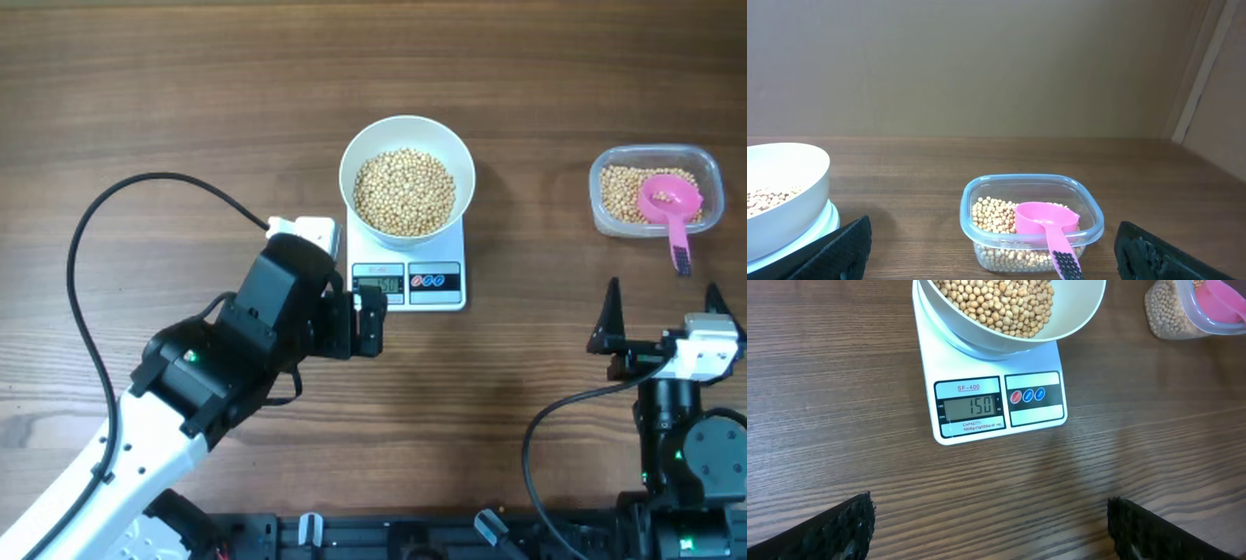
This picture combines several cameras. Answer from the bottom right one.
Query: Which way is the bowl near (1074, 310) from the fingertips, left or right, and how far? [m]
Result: Right by 0.072 m
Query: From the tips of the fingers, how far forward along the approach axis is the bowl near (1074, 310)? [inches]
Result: 7.2 in
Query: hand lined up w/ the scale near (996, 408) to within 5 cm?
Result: Yes
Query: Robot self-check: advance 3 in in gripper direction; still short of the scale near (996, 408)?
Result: Yes
